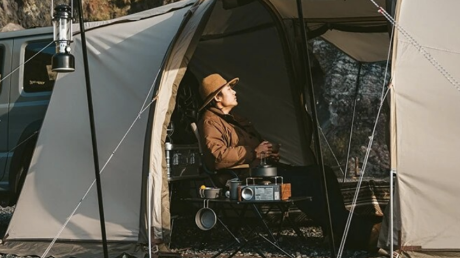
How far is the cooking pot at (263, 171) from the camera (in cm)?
603.9
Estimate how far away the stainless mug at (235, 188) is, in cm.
607.4
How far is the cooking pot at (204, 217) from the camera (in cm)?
616.8
